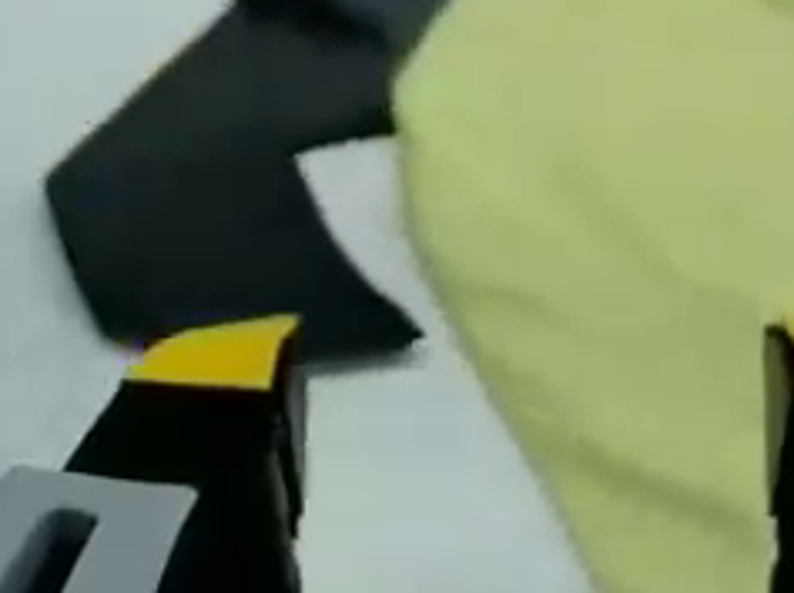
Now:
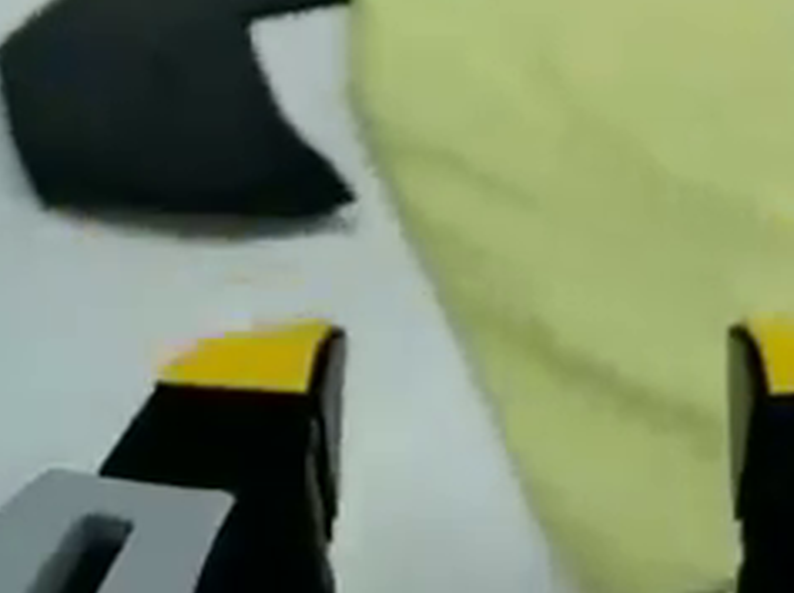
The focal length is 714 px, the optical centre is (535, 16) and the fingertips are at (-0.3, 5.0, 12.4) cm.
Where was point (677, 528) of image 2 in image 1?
out of view
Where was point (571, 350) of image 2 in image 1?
[619, 461]
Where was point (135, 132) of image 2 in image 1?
[195, 270]
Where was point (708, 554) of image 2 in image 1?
out of view
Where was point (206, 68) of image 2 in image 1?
[257, 200]
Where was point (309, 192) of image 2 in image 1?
[377, 329]
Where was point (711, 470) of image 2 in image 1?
[751, 563]
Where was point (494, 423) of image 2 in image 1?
[570, 542]
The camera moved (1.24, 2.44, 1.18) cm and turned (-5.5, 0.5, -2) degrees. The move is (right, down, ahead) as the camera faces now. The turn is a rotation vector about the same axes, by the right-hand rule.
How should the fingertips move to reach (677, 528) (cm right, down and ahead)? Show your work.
Match in image 1: out of view, so can't triangulate
Depth by eye: about 13.7 cm
Right of the camera: about 3.4 cm
Down from the camera: about 12.4 cm
Offset = (right, down, depth) - fingertips = (3.4, 12.4, 13.7) - (-0.3, 5.0, 12.4) = (3.7, 7.4, 1.3) cm
Between the fingers? no
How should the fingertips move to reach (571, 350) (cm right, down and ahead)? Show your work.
Match in image 1: (619, 461)
Lens distortion: too large to triangulate
Depth by eye: about 17.7 cm
Right of the camera: about 1.0 cm
Down from the camera: about 9.0 cm
Offset = (right, down, depth) - fingertips = (1.0, 9.0, 17.7) - (-0.3, 5.0, 12.4) = (1.3, 4.0, 5.3) cm
Between the fingers? no
